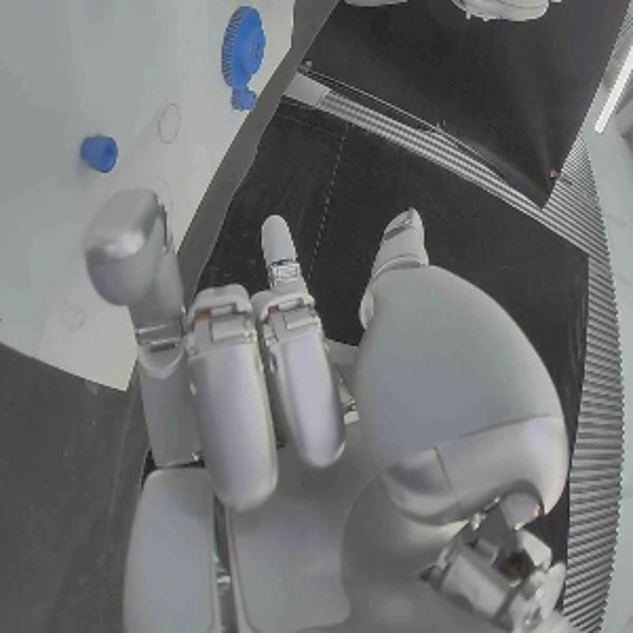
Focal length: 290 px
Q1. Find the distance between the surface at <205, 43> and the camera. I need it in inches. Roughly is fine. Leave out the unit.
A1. 7

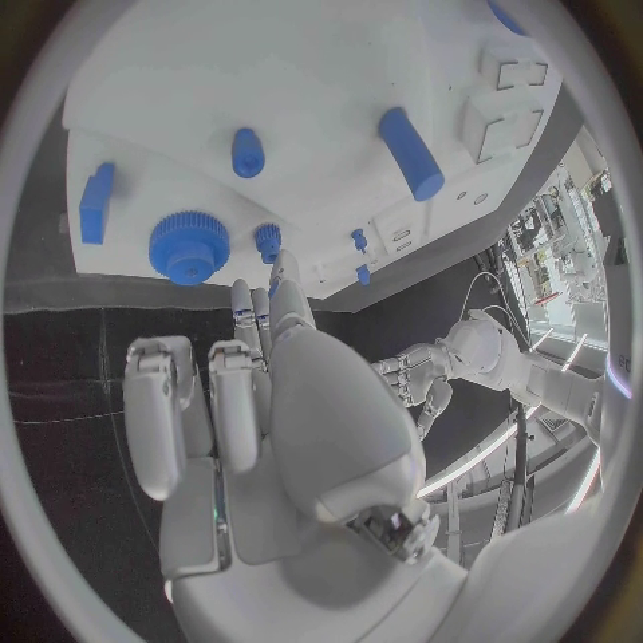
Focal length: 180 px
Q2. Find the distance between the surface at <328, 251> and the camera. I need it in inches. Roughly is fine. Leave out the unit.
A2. 7

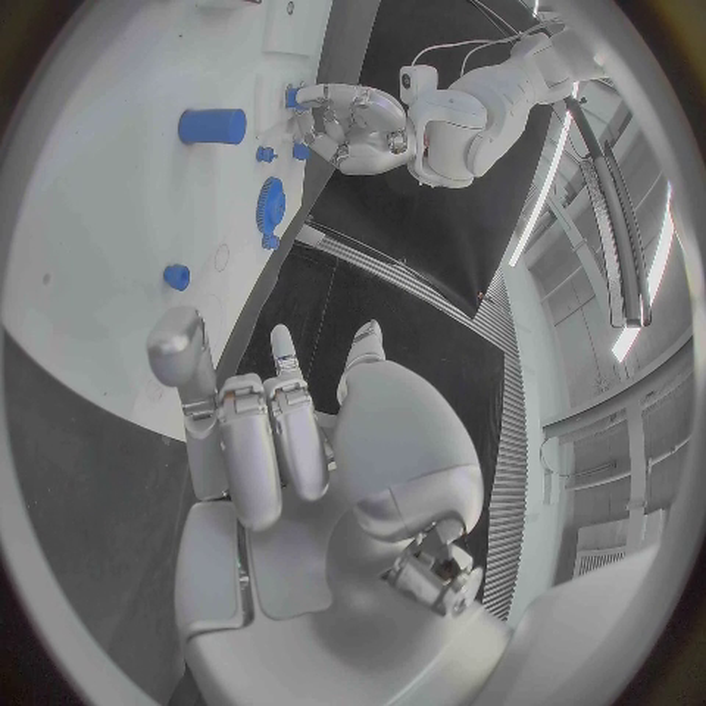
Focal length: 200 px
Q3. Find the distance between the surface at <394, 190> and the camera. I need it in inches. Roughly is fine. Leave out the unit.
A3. 34

